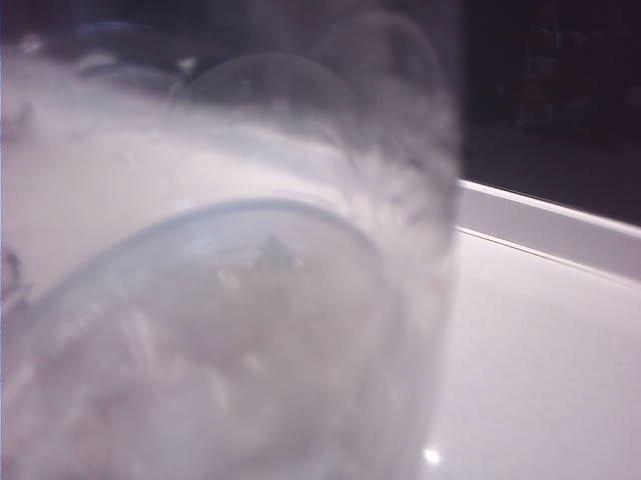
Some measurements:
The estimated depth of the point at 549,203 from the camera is 0.499 m.
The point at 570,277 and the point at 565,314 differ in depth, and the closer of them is the point at 565,314.
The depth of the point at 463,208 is 0.525 m.
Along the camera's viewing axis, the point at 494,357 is 0.342 m out.
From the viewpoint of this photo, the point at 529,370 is 0.336 m away.
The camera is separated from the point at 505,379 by 0.322 m.
